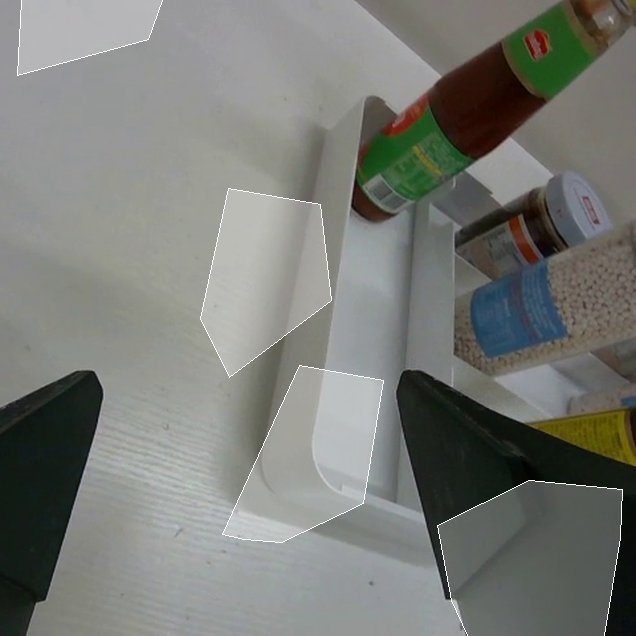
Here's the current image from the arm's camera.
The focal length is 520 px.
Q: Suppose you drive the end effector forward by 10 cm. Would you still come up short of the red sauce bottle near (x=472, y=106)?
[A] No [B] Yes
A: B
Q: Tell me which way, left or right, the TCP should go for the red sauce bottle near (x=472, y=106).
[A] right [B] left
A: A
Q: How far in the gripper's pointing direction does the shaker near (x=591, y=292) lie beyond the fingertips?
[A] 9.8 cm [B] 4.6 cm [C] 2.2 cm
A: A
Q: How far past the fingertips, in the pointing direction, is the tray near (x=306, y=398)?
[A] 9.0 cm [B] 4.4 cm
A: B
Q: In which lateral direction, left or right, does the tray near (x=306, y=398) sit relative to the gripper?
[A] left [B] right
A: B
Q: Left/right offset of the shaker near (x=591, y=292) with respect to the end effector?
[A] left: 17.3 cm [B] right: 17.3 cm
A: B
